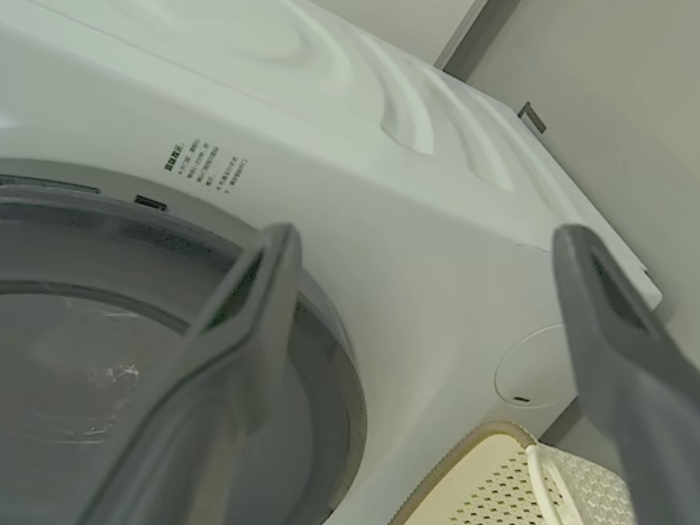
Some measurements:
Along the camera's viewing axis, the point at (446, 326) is 52.7 centimetres out.
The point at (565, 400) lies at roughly 60.9 centimetres from the camera.
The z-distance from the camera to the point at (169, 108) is 38.1 centimetres.
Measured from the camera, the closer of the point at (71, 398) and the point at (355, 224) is the point at (355, 224).
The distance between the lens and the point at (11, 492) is 60.1 centimetres.
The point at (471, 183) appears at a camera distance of 52.1 centimetres.
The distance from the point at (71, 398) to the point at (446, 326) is 33.1 centimetres.
